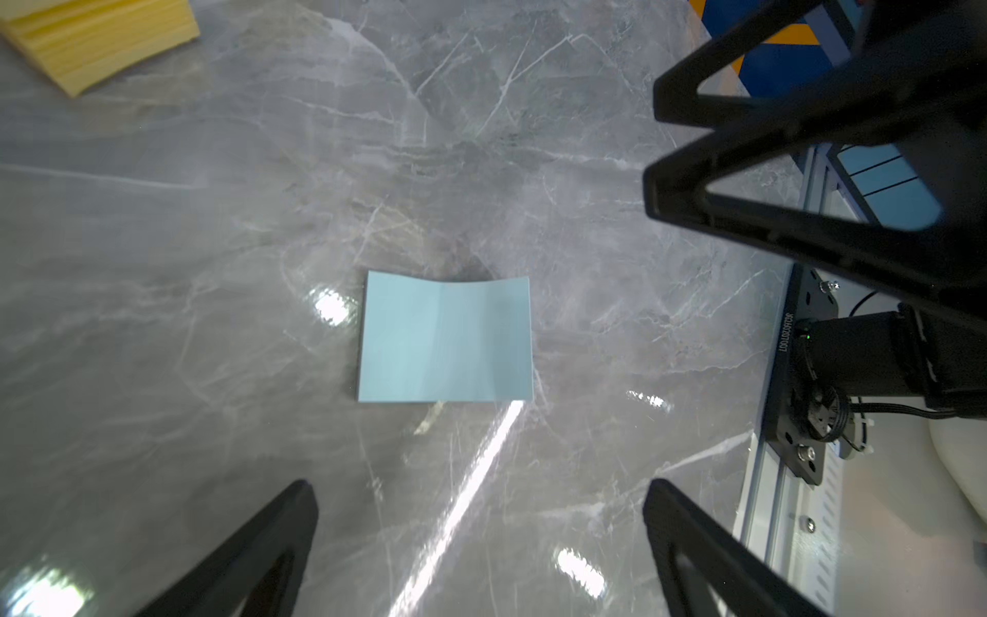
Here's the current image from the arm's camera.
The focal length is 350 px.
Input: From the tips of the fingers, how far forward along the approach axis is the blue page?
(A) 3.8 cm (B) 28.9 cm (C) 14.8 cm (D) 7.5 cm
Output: D
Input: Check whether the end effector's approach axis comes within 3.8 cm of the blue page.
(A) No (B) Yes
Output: B
